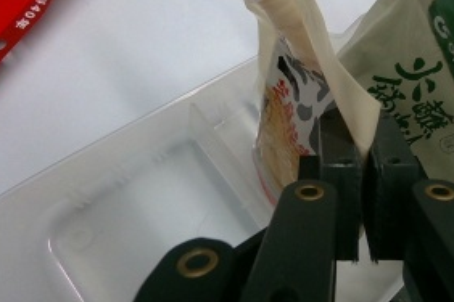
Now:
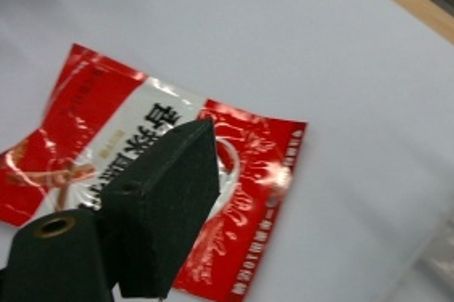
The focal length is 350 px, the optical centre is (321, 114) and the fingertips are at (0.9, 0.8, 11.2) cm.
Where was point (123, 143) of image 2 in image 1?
out of view
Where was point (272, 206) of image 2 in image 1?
[0, 49]
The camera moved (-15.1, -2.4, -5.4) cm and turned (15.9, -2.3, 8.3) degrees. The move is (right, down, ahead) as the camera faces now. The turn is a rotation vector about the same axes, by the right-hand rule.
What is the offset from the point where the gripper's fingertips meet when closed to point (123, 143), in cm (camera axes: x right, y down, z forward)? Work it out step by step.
In image 1: out of view, so can't triangulate
Depth by eye ≈ 28.1 cm
Right of the camera ≈ -16.1 cm
Down from the camera ≈ 2.4 cm
From the fingertips = (right, down, depth) - fingertips = (-16.1, 2.4, 28.1) - (0.9, 0.8, 11.2) = (-17.0, 1.6, 16.9) cm
Between the fingers? no
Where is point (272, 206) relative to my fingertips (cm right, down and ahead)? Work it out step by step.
In image 1: (0, 49)
Lens distortion: small
Corrected for the turn = (0, 49) rotated by (-15.9, 2.3, -8.3) degrees = (24, 192)
Parallax in x = 24 - 272 = -248 px
Pixels from centre = 24 - 321 = -297 px
Depth = (focal length · move right - pixels from centre · move ahead) / parallax = (350 · (-15.1) - (-297) · (-5.4)) / (-248) = (-5285 - 1603.8) / (-248) = -6888.8 / (-248) = 27.8 cm
Right of the camera = (x - centre x) · depth / focal length = (272 - 321) · 27.8 / 350 = -3.9 cm
Down from the camera = (y - centre y) · depth / focal length = (206 - 114) · 27.8 / 350 = 7.3 cm
From the fingertips = (right, down, depth) - fingertips = (-3.9, 7.3, 27.8) - (0.9, 0.8, 11.2) = (-4.8, 6.5, 16.6) cm
Between the fingers? no
